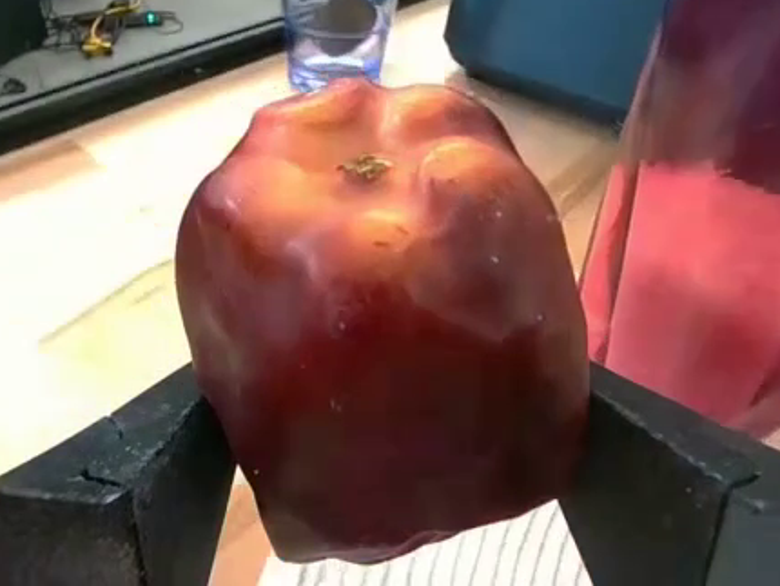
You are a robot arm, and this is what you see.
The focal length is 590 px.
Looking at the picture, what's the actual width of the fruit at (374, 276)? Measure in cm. Close to 4.8cm.
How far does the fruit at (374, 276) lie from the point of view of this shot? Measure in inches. 2.4in or so.
